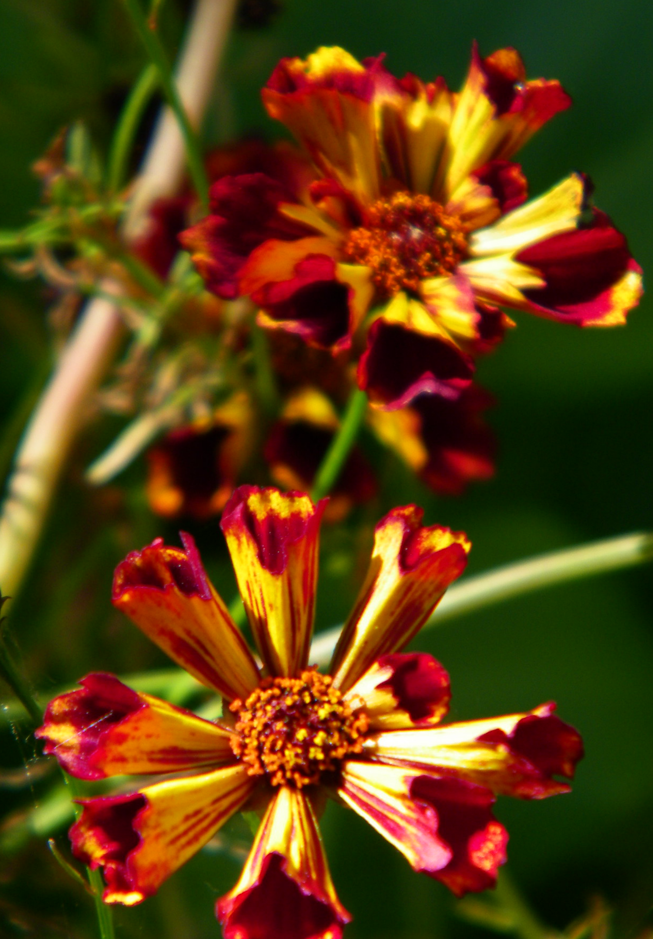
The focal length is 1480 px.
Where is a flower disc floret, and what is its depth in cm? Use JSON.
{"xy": [296, 730], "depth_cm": 11.0}
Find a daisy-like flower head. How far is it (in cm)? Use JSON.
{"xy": [411, 222], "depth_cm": 12.0}
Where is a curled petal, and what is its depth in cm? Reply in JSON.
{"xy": [493, 752], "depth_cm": 10.4}
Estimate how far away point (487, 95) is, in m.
0.114
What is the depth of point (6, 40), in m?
0.171
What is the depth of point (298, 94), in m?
0.112
